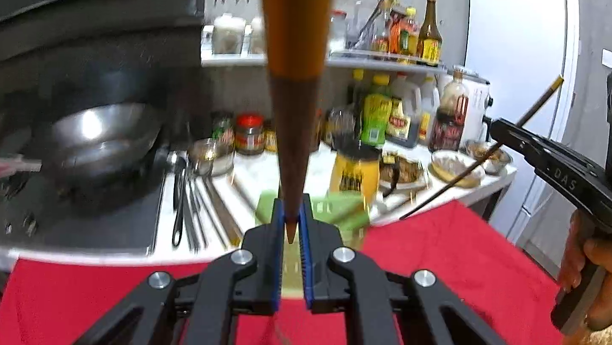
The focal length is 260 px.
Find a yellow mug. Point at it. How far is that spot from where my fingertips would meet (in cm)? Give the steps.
Where the fingertips would meet: pixel (287, 211), depth ≈ 13.1 cm
Yellow mug: pixel (355, 170), depth ≈ 47.3 cm
Ahead = object depth - fingertip depth = 47.3 - 13.1 = 34.2 cm
Right of the fingertips ≈ 12.6 cm
Down from the fingertips ≈ 1.6 cm
Straight-line distance = √(ahead² + right² + down²) = √(34.2² + 12.6² + 1.6²) = 36.5 cm
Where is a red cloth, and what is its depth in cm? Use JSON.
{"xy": [407, 245], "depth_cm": 42.6}
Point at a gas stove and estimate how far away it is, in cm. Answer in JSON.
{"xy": [80, 217], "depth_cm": 40.0}
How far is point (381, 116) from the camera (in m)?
0.838
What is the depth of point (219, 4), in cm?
62.3
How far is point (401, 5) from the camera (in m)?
0.712
